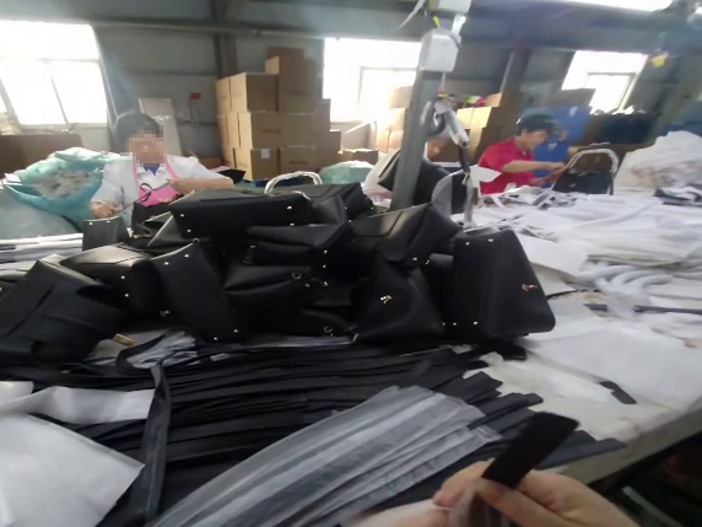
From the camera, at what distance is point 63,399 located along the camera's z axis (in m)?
0.434

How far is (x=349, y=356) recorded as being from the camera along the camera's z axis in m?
0.714

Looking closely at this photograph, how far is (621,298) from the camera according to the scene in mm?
1083

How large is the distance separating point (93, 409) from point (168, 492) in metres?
0.187

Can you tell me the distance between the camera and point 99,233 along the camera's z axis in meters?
0.919

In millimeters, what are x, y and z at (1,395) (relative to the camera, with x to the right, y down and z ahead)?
(-459, 226, 402)

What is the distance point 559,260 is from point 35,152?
4.788 meters

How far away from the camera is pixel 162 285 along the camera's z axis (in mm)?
717

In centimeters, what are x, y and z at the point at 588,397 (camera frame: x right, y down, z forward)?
(38.8, 30.0, 69.5)

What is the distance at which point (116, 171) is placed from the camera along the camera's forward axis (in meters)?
1.613

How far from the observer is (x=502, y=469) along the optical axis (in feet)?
0.849

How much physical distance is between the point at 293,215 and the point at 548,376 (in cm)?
61.2

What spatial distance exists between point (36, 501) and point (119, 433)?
0.395 ft

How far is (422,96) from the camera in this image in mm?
1099

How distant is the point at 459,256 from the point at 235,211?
48.2 cm

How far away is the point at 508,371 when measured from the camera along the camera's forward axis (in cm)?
73.8

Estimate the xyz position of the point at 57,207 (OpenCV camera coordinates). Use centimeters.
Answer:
(-192.3, -50.2, 229.8)
